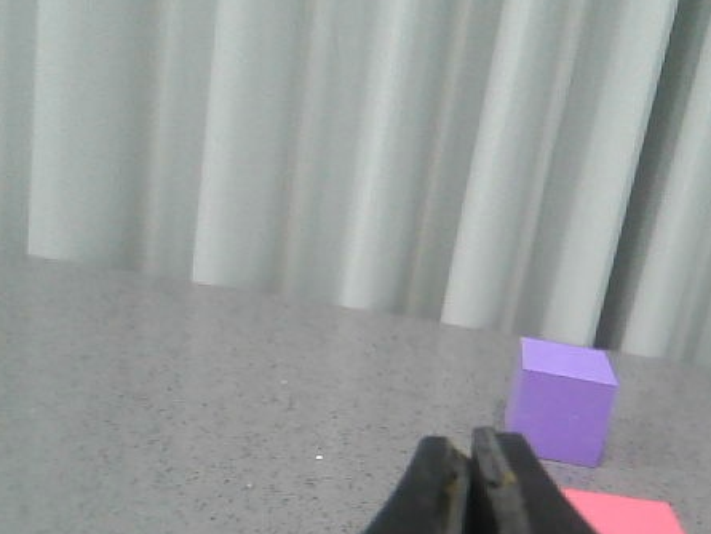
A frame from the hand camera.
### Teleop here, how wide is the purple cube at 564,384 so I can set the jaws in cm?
6.4 cm.

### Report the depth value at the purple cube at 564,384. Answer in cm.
48.7 cm.

